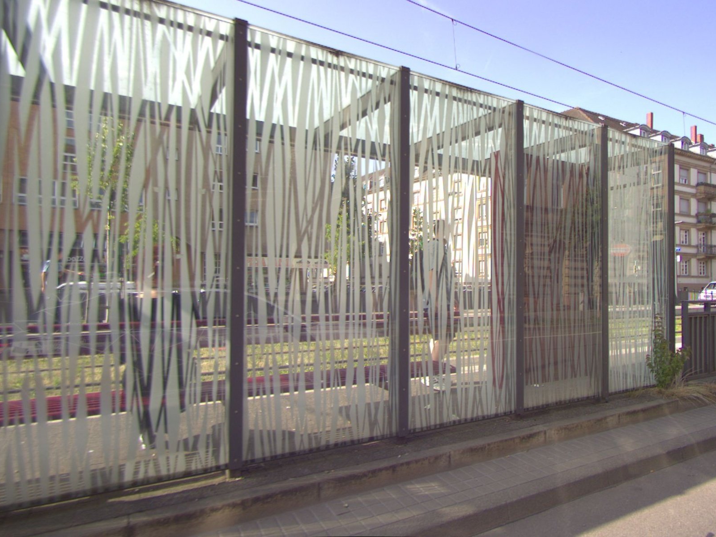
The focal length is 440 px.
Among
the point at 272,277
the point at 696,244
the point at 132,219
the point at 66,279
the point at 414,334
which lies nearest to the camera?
the point at 66,279

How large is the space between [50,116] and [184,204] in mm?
732

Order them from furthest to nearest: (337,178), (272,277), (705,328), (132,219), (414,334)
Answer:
(705,328)
(414,334)
(337,178)
(272,277)
(132,219)

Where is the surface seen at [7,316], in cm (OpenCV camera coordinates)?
(-170, 22, 217)

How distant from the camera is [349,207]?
3034mm

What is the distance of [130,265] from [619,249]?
4.47 m

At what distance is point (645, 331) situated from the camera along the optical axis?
4.76 metres

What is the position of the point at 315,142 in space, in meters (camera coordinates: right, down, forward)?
(-0.28, -0.80, 2.92)

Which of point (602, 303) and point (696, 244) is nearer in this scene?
point (602, 303)

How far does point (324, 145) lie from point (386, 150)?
1.71 feet

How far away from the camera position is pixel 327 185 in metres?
2.99

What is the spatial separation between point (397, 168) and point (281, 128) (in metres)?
0.88

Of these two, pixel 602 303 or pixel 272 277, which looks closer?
pixel 272 277

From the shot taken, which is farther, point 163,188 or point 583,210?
point 583,210

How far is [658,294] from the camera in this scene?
492cm

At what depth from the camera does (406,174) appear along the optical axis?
3252 millimetres

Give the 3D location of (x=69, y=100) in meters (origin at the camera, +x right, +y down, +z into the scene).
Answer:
(-1.47, -0.82, 2.27)

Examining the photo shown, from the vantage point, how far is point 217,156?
262cm

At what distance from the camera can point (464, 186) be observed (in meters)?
3.54

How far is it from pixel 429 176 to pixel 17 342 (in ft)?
32.1

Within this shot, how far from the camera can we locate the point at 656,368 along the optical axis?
15.3ft

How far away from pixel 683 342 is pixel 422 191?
11.2 ft

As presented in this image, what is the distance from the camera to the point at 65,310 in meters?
2.30
